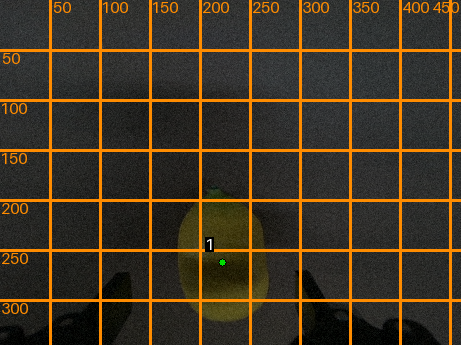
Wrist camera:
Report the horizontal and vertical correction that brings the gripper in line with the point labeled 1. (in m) 0.005 right; 0.009 up
